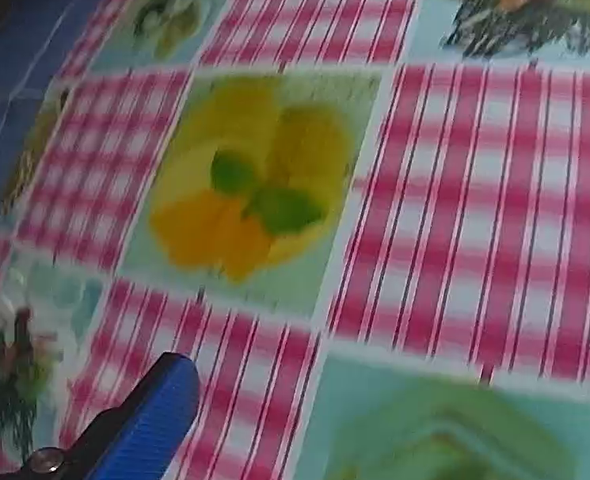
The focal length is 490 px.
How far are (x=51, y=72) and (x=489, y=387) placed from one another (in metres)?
0.387

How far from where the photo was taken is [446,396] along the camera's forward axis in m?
0.150

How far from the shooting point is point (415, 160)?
7.26 inches

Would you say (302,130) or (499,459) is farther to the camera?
(302,130)

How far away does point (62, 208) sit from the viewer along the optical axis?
0.277 meters

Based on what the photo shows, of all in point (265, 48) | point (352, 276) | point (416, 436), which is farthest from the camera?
point (265, 48)

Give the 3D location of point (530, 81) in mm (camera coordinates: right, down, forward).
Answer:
(94, -64, 173)

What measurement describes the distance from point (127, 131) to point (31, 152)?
0.110 metres

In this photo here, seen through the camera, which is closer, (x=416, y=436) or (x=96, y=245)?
(x=416, y=436)

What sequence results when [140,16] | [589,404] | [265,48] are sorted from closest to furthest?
[589,404]
[265,48]
[140,16]

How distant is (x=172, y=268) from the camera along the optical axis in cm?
22.0

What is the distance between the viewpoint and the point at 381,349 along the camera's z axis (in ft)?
0.541

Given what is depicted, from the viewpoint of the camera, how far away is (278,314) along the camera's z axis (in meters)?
0.188

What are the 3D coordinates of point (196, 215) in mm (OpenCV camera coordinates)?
(-46, -11, 224)

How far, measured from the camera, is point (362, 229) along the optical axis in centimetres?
18.4

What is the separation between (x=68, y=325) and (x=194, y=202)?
0.325ft

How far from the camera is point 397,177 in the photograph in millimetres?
185

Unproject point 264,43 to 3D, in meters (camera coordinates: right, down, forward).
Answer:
(-0.020, -0.104, 0.246)

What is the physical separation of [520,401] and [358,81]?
150 mm

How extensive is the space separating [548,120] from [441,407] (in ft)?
0.377

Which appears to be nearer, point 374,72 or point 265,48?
point 374,72

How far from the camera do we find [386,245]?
0.584 ft

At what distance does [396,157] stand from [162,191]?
120 mm
